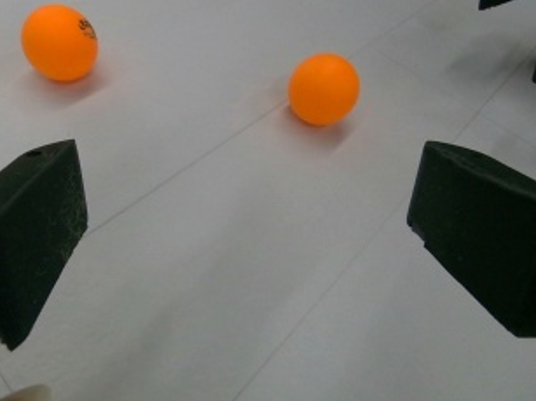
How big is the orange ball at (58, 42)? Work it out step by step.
Actual size ≈ 3.9 cm
Edge pixels: (34, 67), (85, 17)
Size in the image = √((85 − 34)² + (67 − 17)²) = 71 px
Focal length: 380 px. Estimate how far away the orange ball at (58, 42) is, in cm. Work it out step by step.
Depth = focal length × actual size / size in the image = 380 × 3.9 / 71 = 20.9 cm
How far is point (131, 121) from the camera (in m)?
0.213
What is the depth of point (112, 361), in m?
0.142
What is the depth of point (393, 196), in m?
0.208
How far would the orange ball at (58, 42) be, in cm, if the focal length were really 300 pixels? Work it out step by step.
Depth = focal length × actual size / size in the image = 300 × 3.9 / 71 = 16.5 cm
